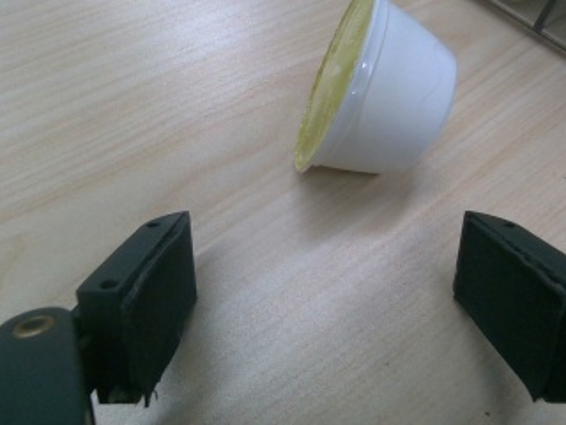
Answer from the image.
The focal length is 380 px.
Q: Depth reading at the yellow foil lid at (377, 87) (cm)?
A: 9.1
Q: how far is point (144, 324) from the yellow foil lid at (377, 87) in real life
Use cm.
A: 7.2
Q: Which is nearer to the camera, would you say: point (290, 167) or point (213, 294)?
A: point (213, 294)
Q: Please report the distance between the lens and point (223, 321). Use cm.
A: 10.4
Q: How much distance separates the camera from point (427, 183) (cm)?
A: 12.5
Q: Guess how far point (144, 324) is from the lens. Use cm.
A: 6.9
Q: Determine whether point (335, 252) is positioned at a distance of less than 20 cm from the camera. (yes/no)
A: yes
